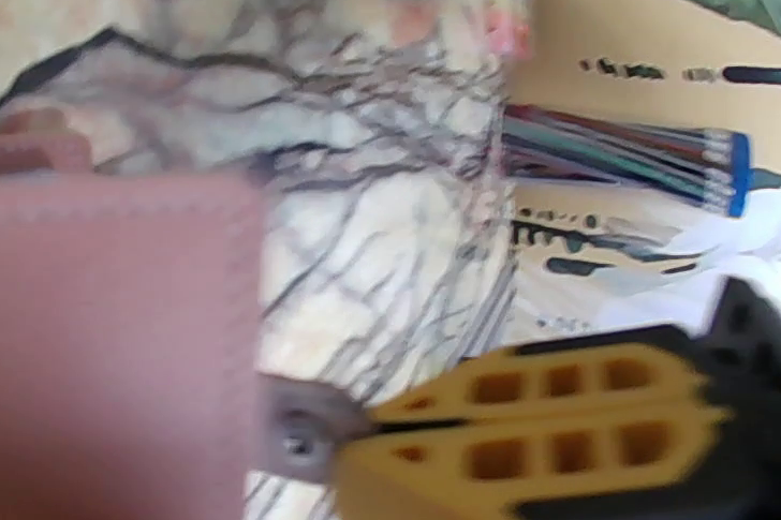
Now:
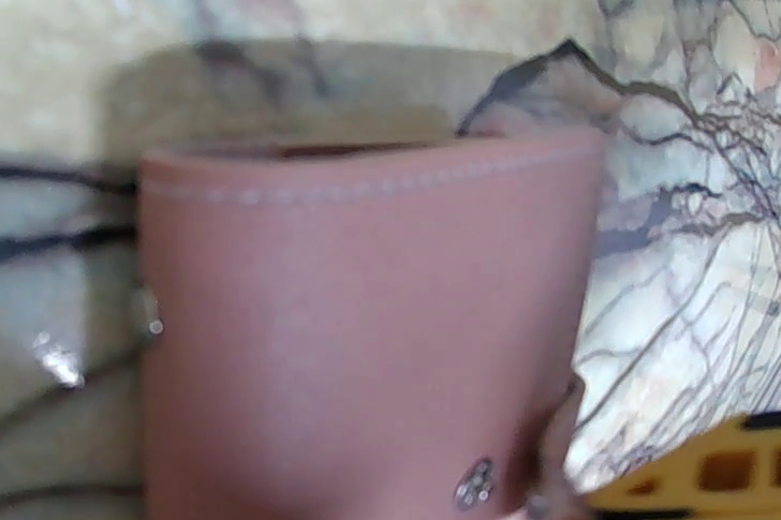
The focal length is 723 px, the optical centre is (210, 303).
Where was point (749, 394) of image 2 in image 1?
[452, 336]
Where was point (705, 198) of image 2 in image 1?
[328, 155]
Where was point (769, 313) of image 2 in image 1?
[459, 257]
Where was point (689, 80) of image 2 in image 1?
[286, 46]
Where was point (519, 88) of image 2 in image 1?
[48, 80]
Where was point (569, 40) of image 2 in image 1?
[109, 28]
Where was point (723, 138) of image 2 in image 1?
[346, 96]
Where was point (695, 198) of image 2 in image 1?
[313, 156]
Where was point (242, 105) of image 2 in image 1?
out of view
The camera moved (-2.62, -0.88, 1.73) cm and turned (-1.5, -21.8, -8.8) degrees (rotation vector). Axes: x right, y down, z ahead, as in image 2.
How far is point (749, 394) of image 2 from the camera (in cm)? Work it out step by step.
Same point in image 1: (452, 336)
Lens distortion: too large to triangulate
Depth by eye: about 33.1 cm
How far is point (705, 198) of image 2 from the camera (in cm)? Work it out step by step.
Same point in image 1: (328, 155)
Lens distortion: too large to triangulate
Depth by eye: about 18.2 cm
